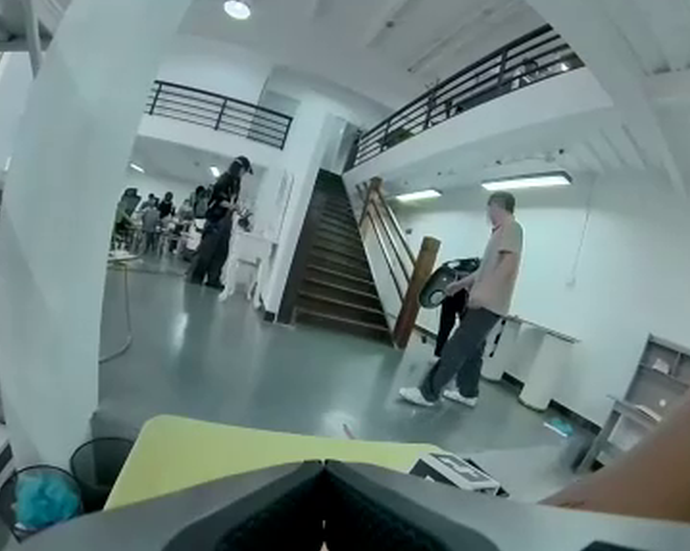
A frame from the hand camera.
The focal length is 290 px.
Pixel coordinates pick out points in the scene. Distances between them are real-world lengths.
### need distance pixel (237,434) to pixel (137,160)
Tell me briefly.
About 6.00 metres apart.

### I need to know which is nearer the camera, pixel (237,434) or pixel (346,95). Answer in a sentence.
Pixel (237,434) is nearer the lens.

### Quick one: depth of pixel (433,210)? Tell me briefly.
4.82 metres, roughly.

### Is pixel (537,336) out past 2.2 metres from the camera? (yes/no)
Yes.

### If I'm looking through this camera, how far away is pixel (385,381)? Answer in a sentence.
The camera is 2.01 metres from pixel (385,381).

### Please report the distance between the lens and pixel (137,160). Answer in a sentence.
The depth is 4.55 metres.

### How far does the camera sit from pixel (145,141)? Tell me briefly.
Roughly 4.52 metres.

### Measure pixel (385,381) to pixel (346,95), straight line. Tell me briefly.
Best guess: 5.44 metres.

